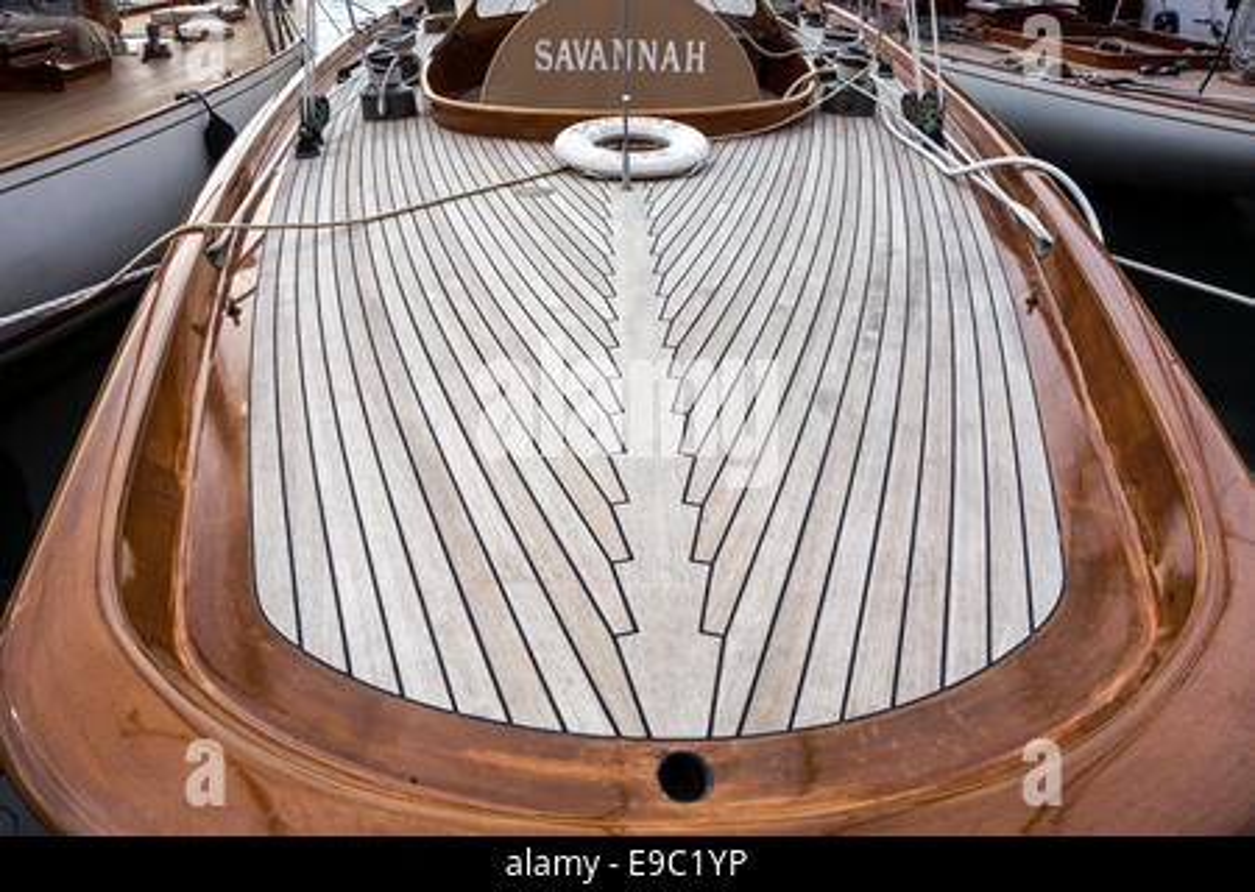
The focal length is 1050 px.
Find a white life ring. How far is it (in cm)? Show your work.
Position in the image: (645, 160)
Edge pixels: (553, 146), (709, 149)
Apparent size = √((709 - 553)² + (149 - 146)²) = 156 px
Real size ≈ 71.0 cm
Depth = focal length × real size / apparent size = 1050 × 71.0 / 156 = 477.9 cm
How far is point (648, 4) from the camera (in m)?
5.473
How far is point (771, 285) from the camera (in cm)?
391.4
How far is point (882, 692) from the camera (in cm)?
260.0
